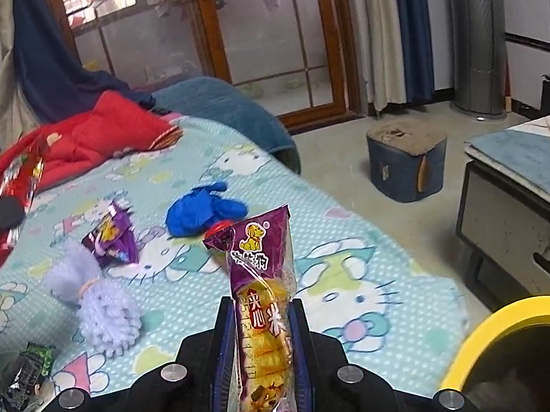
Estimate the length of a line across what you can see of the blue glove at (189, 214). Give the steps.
Actual size ≈ 7.4 cm
Edge pixels: (165, 224), (230, 198)
Size in pixels = sqrt((230 - 165)^2 + (224 - 198)^2) = 70 px
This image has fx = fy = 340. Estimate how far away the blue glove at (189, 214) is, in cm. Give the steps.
Depth = focal length * actual size / size in pixels = 340 * 7.4 / 70 = 35.9 cm
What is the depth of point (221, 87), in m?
1.28
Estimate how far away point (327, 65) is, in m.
1.97
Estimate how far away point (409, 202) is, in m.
1.24
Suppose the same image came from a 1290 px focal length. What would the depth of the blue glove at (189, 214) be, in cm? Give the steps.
Depth = focal length * actual size / size in pixels = 1290 * 7.4 / 70 = 136.4 cm
